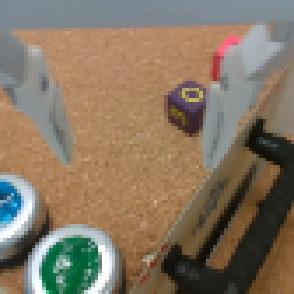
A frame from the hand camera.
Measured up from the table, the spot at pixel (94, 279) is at 4.0 centimeters.
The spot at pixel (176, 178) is 0.0 centimeters above the table.
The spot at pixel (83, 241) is 4.1 centimeters above the table.
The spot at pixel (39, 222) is 2.4 centimeters above the table.
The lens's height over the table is 28.7 centimeters.
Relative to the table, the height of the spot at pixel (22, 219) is 3.7 centimeters.
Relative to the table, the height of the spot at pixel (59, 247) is 4.3 centimeters.
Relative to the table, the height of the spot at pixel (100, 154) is 0.0 centimeters.
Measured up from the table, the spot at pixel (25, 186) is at 3.8 centimeters.
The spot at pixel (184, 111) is 3.0 centimeters above the table.
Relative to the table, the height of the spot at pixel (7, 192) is 4.3 centimeters.
